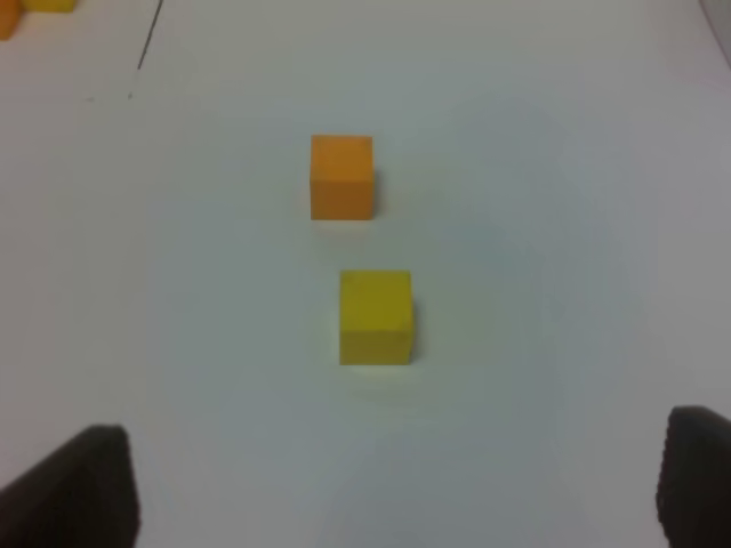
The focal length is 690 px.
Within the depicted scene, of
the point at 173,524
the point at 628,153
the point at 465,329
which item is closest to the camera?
the point at 173,524

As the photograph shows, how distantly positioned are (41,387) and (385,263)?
21.8cm

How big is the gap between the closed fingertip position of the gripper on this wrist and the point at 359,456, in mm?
267

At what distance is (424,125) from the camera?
54.7 centimetres

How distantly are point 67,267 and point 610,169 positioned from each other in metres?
0.389

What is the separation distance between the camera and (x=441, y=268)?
1.507ft

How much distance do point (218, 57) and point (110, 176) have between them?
154 mm

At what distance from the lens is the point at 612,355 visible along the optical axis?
1.397 feet

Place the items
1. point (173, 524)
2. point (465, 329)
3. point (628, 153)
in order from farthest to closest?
point (628, 153) → point (465, 329) → point (173, 524)

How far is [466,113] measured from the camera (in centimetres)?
55.9

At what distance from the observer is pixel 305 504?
361 mm

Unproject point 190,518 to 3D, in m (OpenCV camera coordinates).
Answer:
(-0.090, 0.123, 0.354)

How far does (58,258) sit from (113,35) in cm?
24.1

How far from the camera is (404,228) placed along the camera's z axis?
480mm

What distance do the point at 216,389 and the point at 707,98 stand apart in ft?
1.530

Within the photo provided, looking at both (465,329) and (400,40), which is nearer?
(465,329)

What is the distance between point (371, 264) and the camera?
1.508 feet

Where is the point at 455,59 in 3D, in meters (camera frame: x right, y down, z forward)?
(0.075, -0.185, 0.600)

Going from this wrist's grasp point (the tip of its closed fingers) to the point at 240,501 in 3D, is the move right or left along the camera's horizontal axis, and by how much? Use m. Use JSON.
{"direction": "left", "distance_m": 0.068}

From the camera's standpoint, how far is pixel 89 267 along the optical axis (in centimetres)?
44.6

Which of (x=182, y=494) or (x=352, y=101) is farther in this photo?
(x=352, y=101)

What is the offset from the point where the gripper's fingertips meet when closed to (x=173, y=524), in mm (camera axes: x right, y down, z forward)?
(-100, 95, 231)

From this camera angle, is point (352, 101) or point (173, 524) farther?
point (352, 101)

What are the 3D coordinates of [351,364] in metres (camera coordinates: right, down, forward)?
(-0.010, 0.053, 0.410)

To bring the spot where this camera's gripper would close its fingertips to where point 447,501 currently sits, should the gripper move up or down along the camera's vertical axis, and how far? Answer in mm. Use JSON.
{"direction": "down", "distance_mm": 89}

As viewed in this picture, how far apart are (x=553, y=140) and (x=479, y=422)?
25.4 cm

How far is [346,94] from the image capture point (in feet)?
1.856
